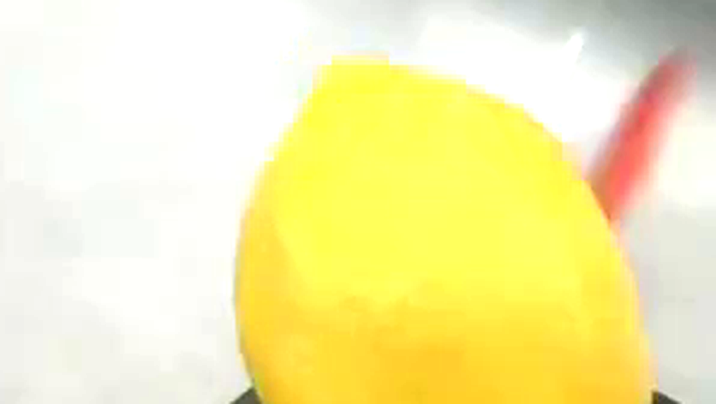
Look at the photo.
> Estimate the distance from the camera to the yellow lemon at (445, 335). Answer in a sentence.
The image puts the yellow lemon at (445, 335) at a depth of 8.4 centimeters.
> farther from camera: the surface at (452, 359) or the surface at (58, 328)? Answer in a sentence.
Of the two, the surface at (452, 359) and the surface at (58, 328), the farther is the surface at (58, 328).
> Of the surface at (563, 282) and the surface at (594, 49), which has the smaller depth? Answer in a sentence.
Between the surface at (563, 282) and the surface at (594, 49), the one more in the foreground is the surface at (563, 282).
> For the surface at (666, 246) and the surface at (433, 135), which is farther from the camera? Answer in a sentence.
Between the surface at (666, 246) and the surface at (433, 135), the more distant from the lens is the surface at (666, 246).
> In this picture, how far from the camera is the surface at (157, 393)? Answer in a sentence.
Seen from the camera, the surface at (157, 393) lies at a depth of 29.7 centimeters.
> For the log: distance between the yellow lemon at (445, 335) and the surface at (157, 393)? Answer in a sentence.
The yellow lemon at (445, 335) and the surface at (157, 393) sit about 23.7 centimeters from each other.
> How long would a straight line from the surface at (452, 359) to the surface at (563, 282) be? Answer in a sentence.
The real-world distance between the surface at (452, 359) and the surface at (563, 282) is approximately 1.5 centimeters.
